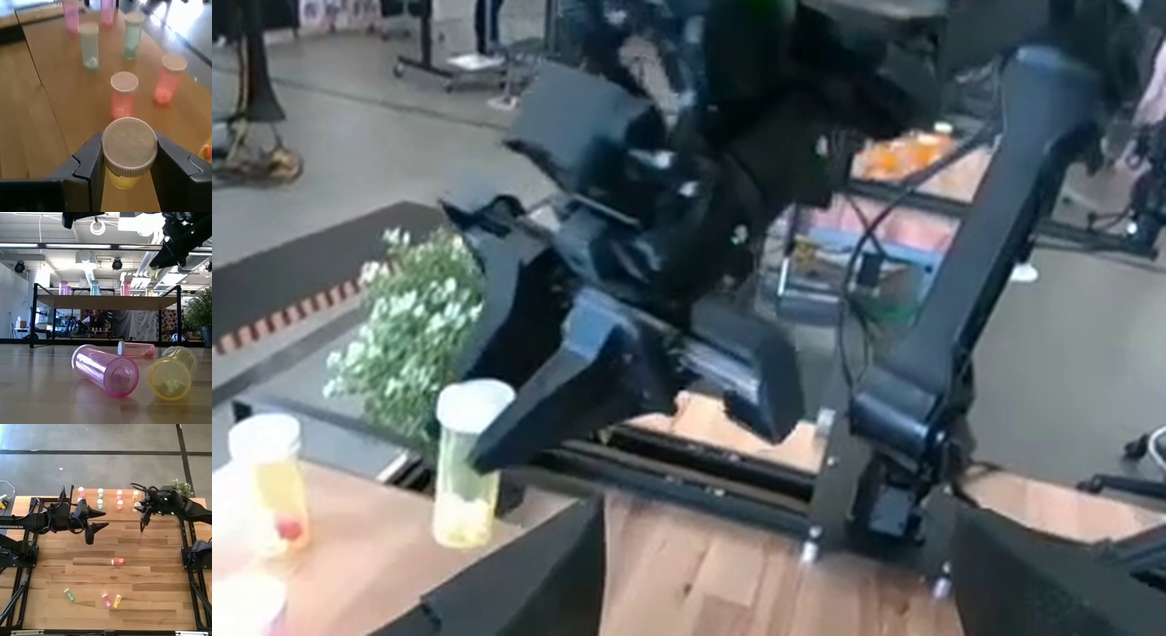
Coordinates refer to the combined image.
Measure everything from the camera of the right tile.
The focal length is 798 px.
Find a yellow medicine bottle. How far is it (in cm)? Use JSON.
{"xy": [465, 465], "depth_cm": 29.5}
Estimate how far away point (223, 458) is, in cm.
188.5
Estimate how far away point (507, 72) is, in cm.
545.9
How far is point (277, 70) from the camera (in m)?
5.098
